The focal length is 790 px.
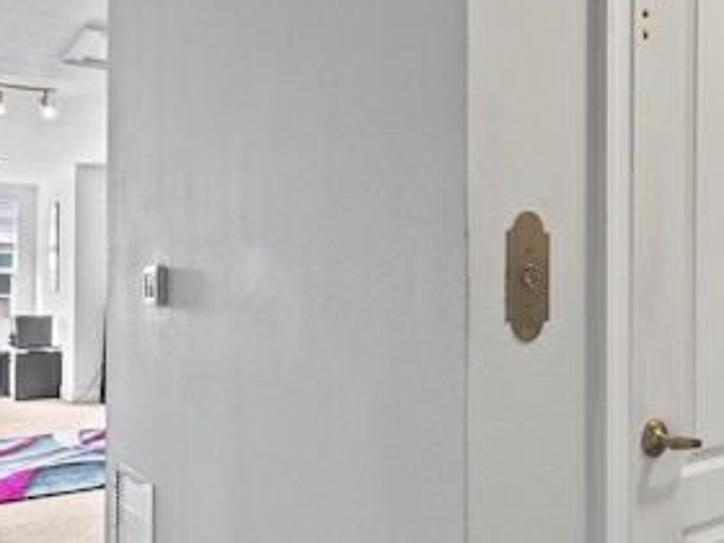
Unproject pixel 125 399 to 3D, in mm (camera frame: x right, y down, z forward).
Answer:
(-772, 437, 2837)

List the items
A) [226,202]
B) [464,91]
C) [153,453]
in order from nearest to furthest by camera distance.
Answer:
[464,91] < [226,202] < [153,453]

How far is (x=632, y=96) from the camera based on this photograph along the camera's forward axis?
51.4 inches

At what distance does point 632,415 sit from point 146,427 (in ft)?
5.73

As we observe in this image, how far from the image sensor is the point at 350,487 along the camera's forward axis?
144 cm

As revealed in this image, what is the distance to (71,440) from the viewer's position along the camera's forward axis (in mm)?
6469

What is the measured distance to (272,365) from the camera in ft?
5.78

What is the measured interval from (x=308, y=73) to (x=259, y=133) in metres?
0.26

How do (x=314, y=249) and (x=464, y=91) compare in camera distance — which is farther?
(x=314, y=249)

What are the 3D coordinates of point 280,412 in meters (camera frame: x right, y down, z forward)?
(-0.16, 0.30, 1.72)

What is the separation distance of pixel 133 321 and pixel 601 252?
1.88 metres

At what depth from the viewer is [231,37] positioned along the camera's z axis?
2023 millimetres

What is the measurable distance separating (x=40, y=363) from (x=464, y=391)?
334 inches

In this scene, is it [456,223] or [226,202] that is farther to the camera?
[226,202]

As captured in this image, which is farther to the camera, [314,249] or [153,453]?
[153,453]

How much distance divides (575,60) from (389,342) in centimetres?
56

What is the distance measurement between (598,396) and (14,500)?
4.32 metres

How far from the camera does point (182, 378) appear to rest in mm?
2296

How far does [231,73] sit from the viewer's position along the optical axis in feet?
6.61

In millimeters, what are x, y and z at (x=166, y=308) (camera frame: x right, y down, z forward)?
(-544, 113, 2425)

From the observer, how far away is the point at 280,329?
5.67 feet

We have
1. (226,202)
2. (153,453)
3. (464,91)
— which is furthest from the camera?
(153,453)

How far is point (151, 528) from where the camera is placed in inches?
98.5
